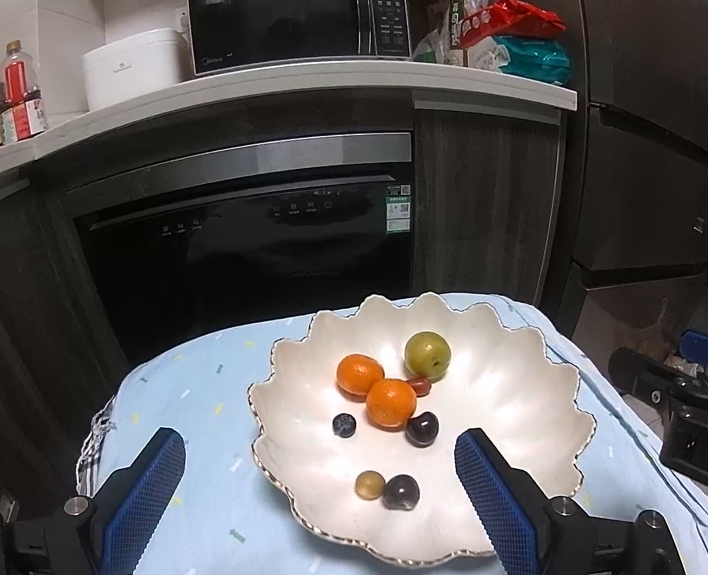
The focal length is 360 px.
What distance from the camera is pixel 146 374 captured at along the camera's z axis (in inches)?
14.96

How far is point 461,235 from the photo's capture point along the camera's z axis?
2.145 feet

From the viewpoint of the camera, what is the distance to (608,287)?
0.63 m

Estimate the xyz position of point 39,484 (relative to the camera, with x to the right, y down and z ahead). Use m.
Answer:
(-0.444, 0.267, 0.303)

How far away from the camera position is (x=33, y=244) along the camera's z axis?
1.330 feet

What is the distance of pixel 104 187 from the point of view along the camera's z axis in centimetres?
46.8

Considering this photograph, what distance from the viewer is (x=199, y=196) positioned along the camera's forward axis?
52.5 centimetres

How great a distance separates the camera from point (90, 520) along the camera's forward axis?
5.1cm

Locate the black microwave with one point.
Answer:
[294, 16]

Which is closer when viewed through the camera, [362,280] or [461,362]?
[461,362]

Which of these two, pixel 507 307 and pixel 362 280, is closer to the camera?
pixel 507 307

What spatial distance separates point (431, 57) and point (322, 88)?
1.511 ft

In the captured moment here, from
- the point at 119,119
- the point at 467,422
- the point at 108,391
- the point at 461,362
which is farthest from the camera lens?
the point at 108,391

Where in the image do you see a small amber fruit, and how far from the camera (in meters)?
[369,485], 0.241 meters

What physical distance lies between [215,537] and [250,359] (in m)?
0.22

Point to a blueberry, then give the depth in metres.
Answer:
[344,426], 0.300 metres

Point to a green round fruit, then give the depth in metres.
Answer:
(427, 353), 0.344 metres

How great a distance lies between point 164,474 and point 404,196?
57.1 cm

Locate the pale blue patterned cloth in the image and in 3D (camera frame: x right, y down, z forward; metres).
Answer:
[207,520], at (-0.115, 0.184, 0.226)

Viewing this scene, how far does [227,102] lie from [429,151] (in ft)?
1.07

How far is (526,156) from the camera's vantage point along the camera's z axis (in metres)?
0.60

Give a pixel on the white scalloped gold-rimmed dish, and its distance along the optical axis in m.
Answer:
(517,402), 0.313 m

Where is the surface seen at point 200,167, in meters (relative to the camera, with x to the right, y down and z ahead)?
(-0.230, -0.192, 0.500)
